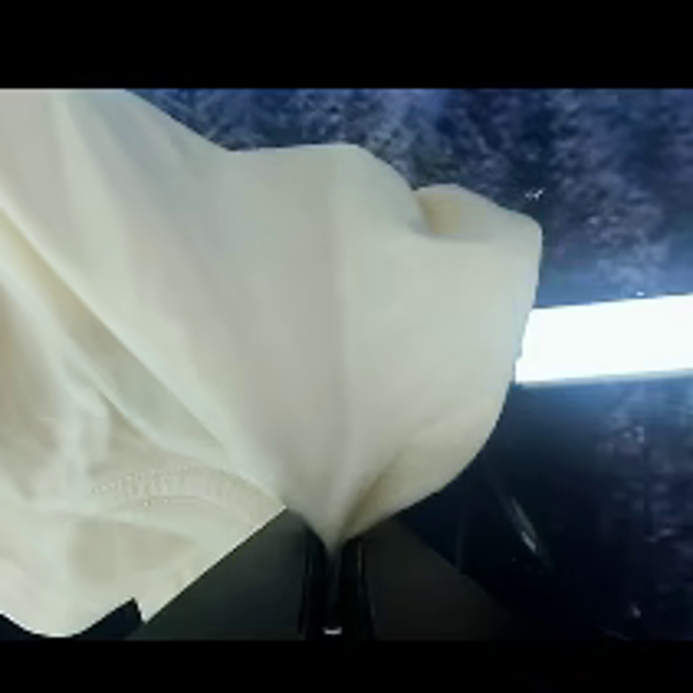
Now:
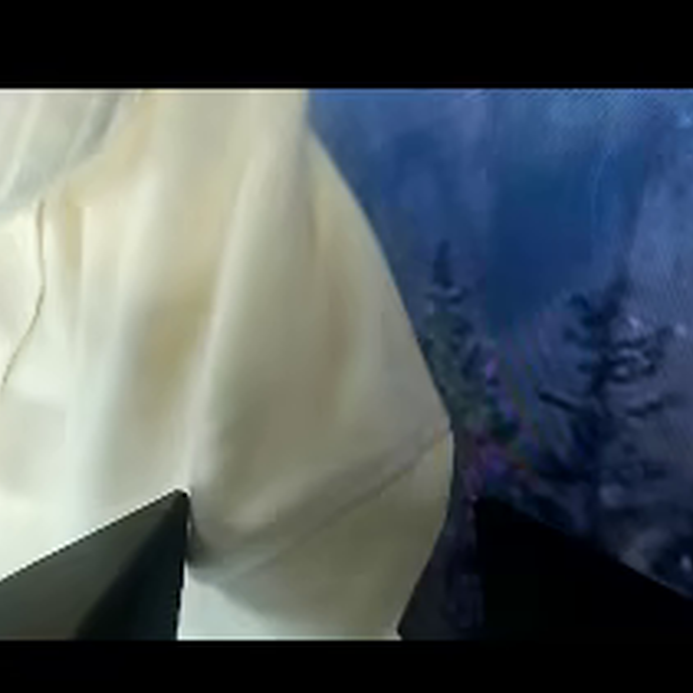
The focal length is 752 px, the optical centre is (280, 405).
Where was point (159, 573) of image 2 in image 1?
on the gripper
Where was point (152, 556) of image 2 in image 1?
on the gripper
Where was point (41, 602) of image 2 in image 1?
on the gripper
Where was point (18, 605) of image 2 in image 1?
on the gripper
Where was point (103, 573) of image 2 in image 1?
on the gripper
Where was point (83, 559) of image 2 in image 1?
on the gripper
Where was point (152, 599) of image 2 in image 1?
on the gripper
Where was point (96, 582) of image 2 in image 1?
on the gripper
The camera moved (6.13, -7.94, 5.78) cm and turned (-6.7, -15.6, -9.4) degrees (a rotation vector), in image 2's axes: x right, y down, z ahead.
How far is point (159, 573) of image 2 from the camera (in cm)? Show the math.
Match in image 1: it moves with the camera, so can't triangulate
Depth ≈ 14.7 cm
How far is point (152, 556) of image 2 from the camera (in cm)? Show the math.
Match in image 1: it moves with the camera, so can't triangulate
Depth ≈ 14.2 cm
